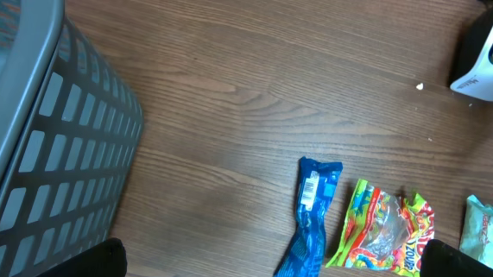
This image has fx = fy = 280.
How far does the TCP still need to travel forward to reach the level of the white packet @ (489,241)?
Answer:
~9.1 inches
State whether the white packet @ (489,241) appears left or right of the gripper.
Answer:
right
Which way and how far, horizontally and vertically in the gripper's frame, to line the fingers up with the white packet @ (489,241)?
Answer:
right 12.3 inches / down 8.2 inches
